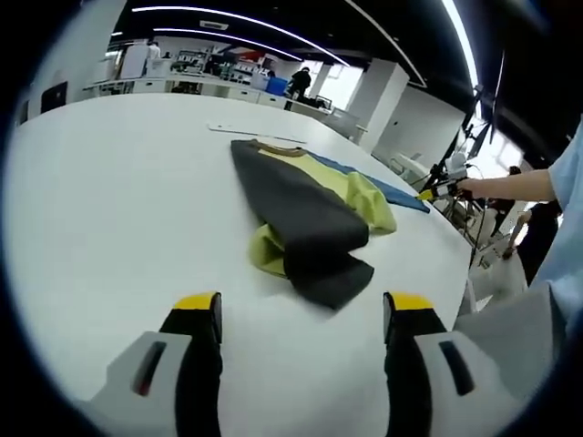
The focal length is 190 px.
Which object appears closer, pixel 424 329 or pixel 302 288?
pixel 424 329

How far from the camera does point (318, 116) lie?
2.73m

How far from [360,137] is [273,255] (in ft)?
13.65

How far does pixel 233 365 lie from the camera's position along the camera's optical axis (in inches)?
3.58

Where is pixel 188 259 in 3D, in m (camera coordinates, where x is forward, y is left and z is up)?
(0.140, 0.096, -0.039)

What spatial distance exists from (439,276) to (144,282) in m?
0.41

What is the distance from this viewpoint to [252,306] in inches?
5.26

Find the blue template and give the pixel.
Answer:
[393, 191]

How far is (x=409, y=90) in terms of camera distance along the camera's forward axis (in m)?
3.79

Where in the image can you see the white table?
(117, 199)

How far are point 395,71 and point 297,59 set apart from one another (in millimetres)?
4175

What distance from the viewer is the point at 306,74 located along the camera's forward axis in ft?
12.72

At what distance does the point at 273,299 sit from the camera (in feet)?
0.48

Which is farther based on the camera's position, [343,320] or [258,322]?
[343,320]

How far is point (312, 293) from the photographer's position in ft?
0.52

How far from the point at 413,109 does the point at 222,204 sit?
17.913 feet

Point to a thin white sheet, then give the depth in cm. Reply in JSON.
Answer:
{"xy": [254, 132], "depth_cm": 47.0}

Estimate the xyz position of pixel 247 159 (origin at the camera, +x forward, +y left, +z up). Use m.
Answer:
(0.285, 0.084, 0.085)

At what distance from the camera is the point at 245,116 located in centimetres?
58.7

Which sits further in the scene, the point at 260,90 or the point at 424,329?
the point at 260,90

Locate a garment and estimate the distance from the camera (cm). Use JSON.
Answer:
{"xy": [306, 218], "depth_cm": 18.6}
